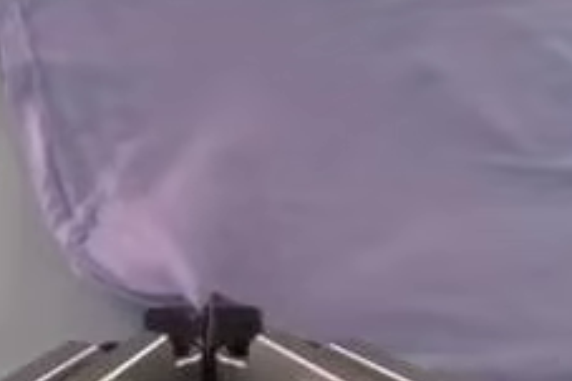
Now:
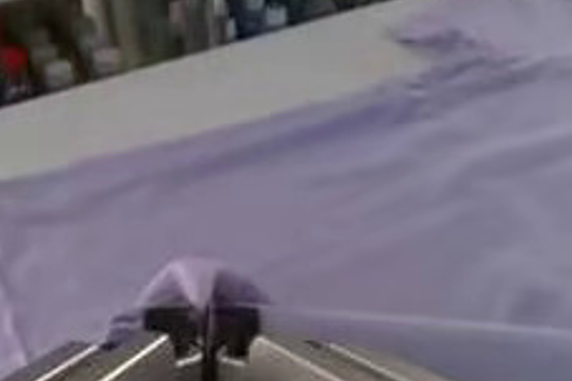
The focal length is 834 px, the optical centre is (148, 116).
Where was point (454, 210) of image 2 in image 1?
[386, 24]
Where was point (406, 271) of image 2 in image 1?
[331, 51]
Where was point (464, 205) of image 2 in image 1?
[396, 22]
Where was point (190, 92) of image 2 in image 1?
out of view
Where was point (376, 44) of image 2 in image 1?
out of view
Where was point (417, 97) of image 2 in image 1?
out of view
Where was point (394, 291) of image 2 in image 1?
[315, 60]
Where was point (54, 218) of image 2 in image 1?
out of view
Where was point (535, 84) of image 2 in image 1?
out of view
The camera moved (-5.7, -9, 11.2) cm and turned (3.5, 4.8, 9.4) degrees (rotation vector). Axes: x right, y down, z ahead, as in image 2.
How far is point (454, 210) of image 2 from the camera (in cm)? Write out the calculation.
In image 1: (386, 24)
Lens distortion: small
Corrected for the turn = (386, 24) rotated by (-3.5, -4.8, -9.4) degrees = (298, 45)
Parallax in y = 45 - 210 = -165 px
Pixels from centre = 45 - 116 = -71 px
Depth = (focal length * move down - pixels from centre * move ahead) / parallax = (834 * (-9) - (-71) * 11.2) / (-165) = (-7506 - (-795.2)) / (-165) = -6710.8 / (-165) = 40.7 cm
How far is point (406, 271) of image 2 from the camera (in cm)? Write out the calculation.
In image 1: (331, 51)
Lens distortion: small
Corrected for the turn = (331, 51) rotated by (-3.5, -4.8, -9.4) degrees = (250, 80)
Parallax in y = 80 - 271 = -191 px
Pixels from centre = 80 - 116 = -36 px
Depth = (focal length * move down - pixels from centre * move ahead) / parallax = (834 * (-9) - (-36) * 11.2) / (-191) = (-7506 - (-403.2)) / (-191) = -7102.8 / (-191) = 37.2 cm
